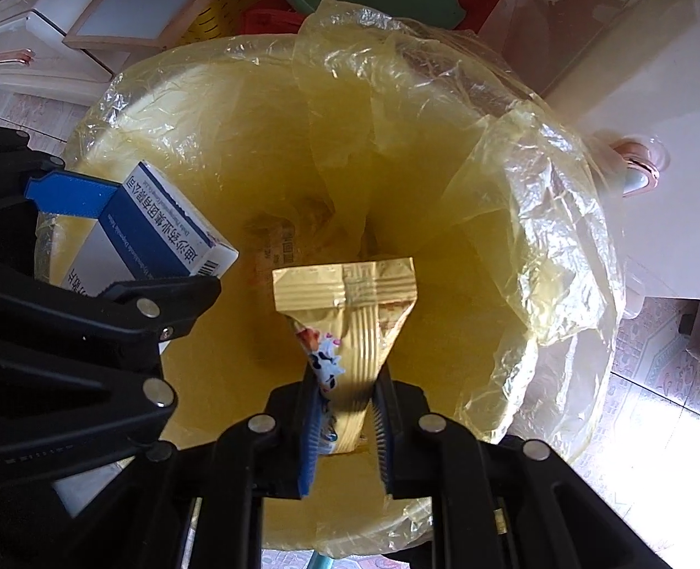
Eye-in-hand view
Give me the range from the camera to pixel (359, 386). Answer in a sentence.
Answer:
Its depth is about 3.7 inches.
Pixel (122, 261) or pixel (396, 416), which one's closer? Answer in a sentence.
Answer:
Pixel (396, 416) is closer.
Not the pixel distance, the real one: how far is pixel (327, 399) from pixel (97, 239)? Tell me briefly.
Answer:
About 4.6 inches, straight-line.
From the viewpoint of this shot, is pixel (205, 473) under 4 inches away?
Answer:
yes
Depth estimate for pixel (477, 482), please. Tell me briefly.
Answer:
Approximately 2.1 inches.
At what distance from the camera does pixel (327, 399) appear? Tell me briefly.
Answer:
3.7 inches or so.
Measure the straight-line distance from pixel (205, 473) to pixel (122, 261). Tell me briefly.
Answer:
Roughly 3.7 inches.
